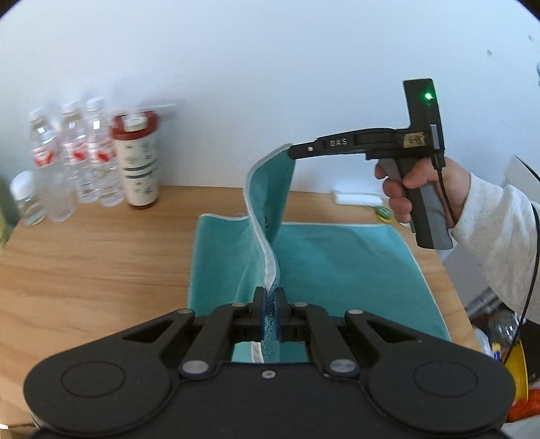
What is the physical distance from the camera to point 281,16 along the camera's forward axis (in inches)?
12.14

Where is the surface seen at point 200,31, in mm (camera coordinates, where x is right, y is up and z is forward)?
(-110, 322, 311)

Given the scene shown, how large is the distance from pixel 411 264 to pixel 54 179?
74.4cm

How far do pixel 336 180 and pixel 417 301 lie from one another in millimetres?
328

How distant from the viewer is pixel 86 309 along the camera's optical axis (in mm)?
302

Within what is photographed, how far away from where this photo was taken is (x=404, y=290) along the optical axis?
0.402 metres

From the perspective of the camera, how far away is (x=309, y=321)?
0.282 ft

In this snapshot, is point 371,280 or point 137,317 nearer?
point 137,317

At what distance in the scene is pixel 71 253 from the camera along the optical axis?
1.175ft

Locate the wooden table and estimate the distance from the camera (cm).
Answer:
[84, 263], 35.3 cm

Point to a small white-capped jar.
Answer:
[27,199]

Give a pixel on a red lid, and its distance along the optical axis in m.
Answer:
[130, 135], 0.342 m

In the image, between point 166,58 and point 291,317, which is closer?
point 291,317

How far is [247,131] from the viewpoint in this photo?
46.7 cm

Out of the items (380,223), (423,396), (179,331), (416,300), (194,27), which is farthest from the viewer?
(380,223)

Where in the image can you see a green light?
(428, 96)

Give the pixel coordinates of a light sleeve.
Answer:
(500, 236)

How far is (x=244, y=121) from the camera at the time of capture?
450 millimetres

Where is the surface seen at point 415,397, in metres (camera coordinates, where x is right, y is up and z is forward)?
(0.034, -0.039, 0.040)

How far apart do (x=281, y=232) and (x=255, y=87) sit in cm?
26.9

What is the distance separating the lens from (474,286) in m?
0.526

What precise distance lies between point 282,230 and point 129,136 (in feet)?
1.037
